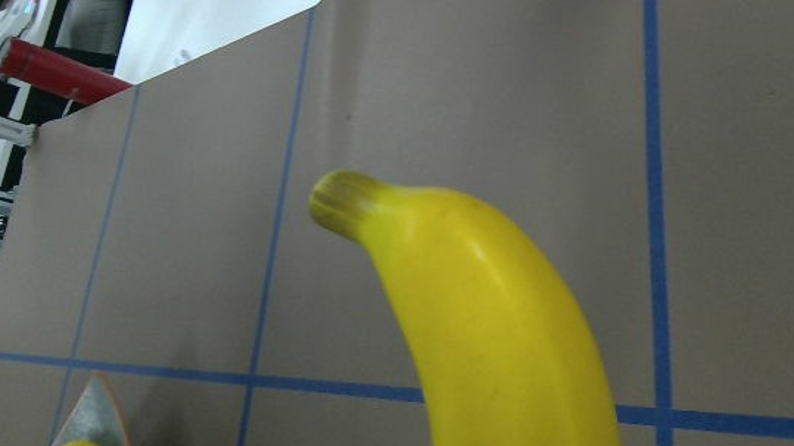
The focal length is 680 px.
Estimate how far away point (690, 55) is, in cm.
48.5
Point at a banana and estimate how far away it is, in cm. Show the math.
Position in the image: (501, 343)
Opposite edges: (418, 371), (580, 307)
Apparent span = √((580 - 418)² + (371 - 307)²) = 174 px
Physical span ≈ 3.8 cm
Depth = focal length · physical span / apparent span = 680 · 3.8 / 174 = 14.9 cm
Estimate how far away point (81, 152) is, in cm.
106.1
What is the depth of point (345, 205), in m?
0.178
